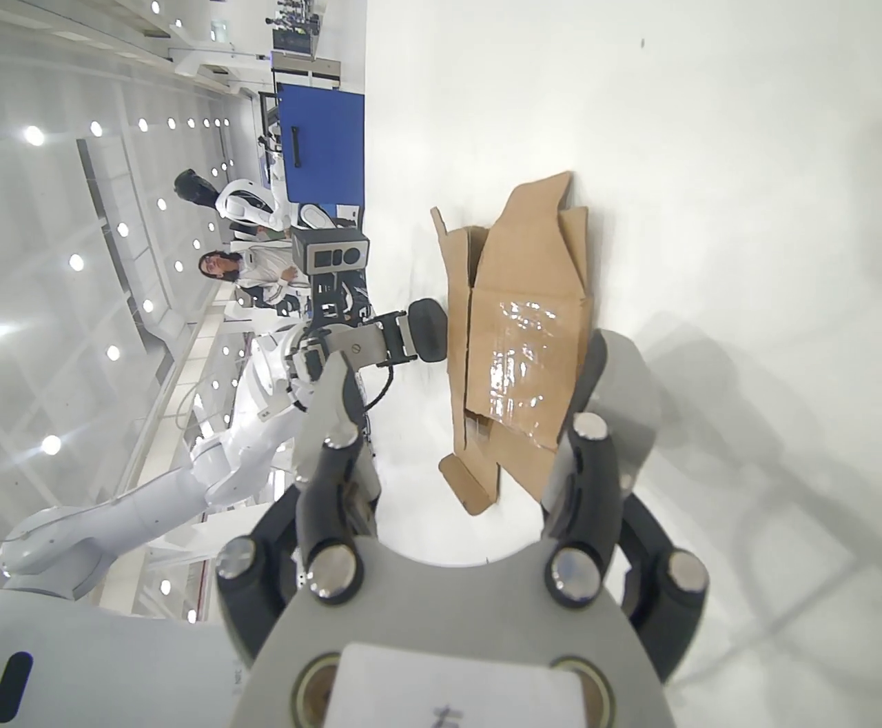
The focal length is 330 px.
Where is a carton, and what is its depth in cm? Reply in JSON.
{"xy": [519, 289], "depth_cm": 16.8}
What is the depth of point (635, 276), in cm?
12.4
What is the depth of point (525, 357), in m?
0.17
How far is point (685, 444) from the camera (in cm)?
11.2
